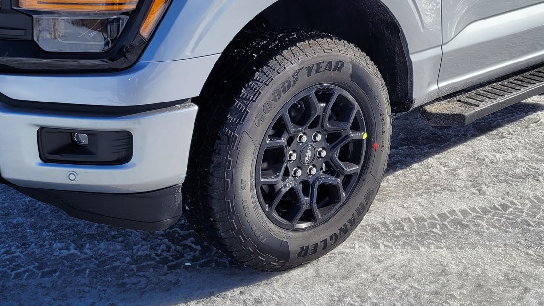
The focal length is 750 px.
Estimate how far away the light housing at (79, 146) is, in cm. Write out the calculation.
Endpoints: (38, 144), (132, 148)
Real size ≈ 26.6 cm
Size in pixels = √((132 − 38)² + (148 − 144)²) = 94 px
Distance = focal length × real size / size in pixels = 750 × 26.6 / 94 = 212.2 cm
